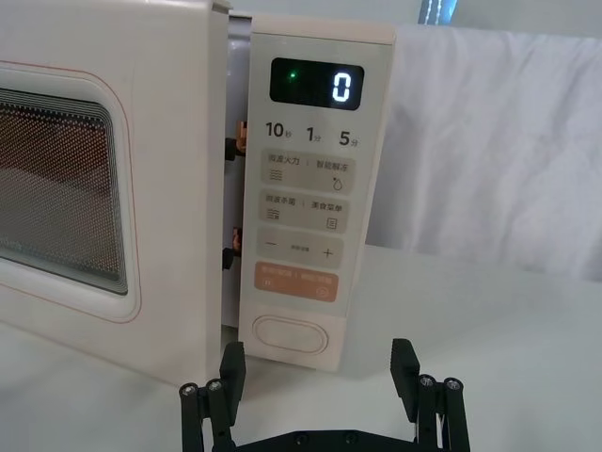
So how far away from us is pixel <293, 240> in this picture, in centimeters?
25.1 centimeters.
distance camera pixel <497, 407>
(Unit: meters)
0.293 meters.
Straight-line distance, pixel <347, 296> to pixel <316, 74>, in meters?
0.146 meters.
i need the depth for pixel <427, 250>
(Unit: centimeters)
62.5 centimeters.
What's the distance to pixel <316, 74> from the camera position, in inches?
8.3 inches.
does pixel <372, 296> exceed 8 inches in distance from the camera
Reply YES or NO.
YES.
